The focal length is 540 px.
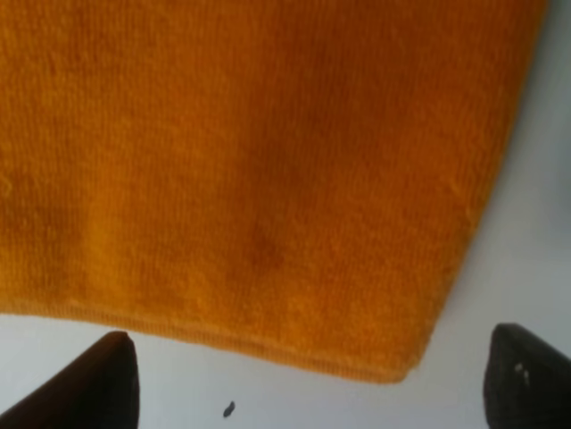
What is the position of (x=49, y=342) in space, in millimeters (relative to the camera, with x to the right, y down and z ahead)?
(-77, 40, 175)

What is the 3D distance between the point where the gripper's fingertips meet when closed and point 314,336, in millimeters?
22

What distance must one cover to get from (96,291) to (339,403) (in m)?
0.09

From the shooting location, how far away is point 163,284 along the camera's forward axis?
14.8 cm

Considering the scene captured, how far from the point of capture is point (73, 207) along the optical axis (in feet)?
0.46

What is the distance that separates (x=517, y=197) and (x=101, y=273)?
114 millimetres

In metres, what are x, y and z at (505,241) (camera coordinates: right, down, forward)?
(0.059, 0.007, 0.150)

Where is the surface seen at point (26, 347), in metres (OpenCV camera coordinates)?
(-0.086, 0.042, 0.177)

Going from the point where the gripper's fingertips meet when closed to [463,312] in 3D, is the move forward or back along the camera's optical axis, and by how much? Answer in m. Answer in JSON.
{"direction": "forward", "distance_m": 0.037}

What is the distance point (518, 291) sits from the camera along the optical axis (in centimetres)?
15.7

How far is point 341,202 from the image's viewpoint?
137 millimetres

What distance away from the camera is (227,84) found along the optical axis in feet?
0.41

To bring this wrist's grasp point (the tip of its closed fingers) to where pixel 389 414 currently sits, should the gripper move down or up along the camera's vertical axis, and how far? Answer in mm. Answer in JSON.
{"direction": "down", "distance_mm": 35}

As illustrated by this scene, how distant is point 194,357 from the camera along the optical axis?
17.5cm

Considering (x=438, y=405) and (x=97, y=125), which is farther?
(x=438, y=405)

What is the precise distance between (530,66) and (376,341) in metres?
0.08

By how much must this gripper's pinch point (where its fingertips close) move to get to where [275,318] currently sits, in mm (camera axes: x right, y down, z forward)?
(-8, -3, 23)

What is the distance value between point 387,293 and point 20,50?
0.348 feet

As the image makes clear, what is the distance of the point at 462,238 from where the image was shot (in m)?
0.14

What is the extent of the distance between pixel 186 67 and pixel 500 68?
0.07 meters

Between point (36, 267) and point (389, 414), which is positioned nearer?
point (36, 267)

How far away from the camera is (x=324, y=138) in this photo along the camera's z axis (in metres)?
0.13

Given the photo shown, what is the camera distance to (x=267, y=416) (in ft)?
0.60

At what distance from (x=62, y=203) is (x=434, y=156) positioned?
9.4cm

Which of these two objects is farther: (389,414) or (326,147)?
(389,414)
